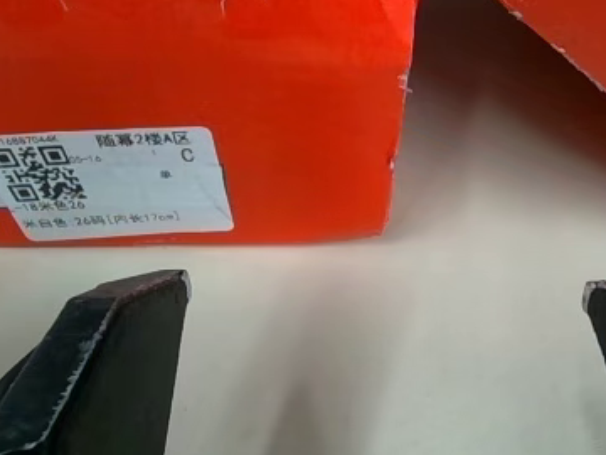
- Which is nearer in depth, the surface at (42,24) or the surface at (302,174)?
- the surface at (42,24)
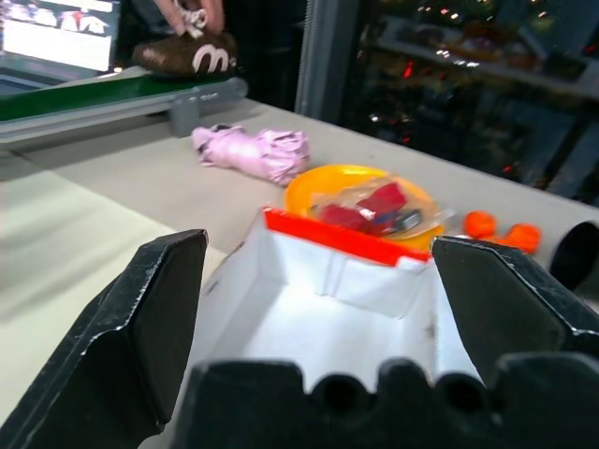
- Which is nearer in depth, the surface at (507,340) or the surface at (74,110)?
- the surface at (507,340)
